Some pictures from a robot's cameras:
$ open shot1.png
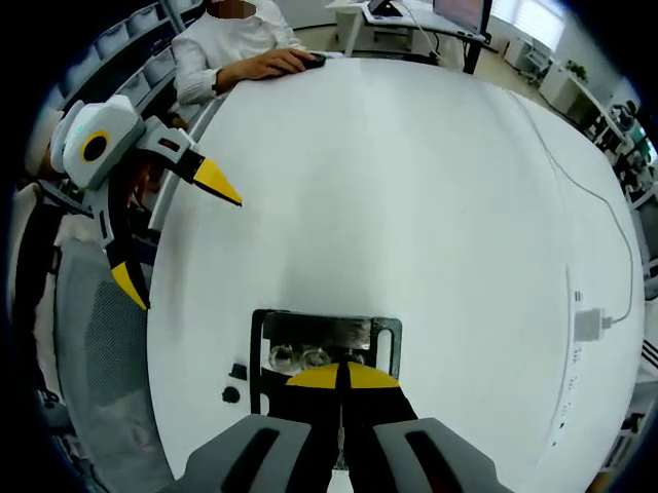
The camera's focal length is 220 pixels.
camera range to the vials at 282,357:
0.137 m.
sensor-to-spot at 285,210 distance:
0.221 m.
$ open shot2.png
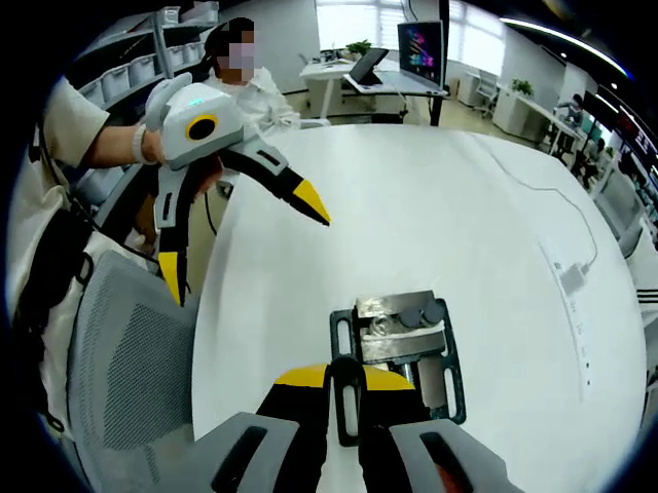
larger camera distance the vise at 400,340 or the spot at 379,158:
The spot at 379,158.
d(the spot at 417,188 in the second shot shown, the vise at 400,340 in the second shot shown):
0.277 m.
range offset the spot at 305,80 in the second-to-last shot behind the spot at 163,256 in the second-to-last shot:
0.070 m.
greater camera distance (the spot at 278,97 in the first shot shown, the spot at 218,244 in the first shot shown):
The spot at 278,97 in the first shot shown.
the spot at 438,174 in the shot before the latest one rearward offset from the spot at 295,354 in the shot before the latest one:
0.082 m.
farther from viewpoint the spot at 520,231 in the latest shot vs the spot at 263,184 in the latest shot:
The spot at 520,231 in the latest shot.
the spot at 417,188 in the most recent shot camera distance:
0.351 m.
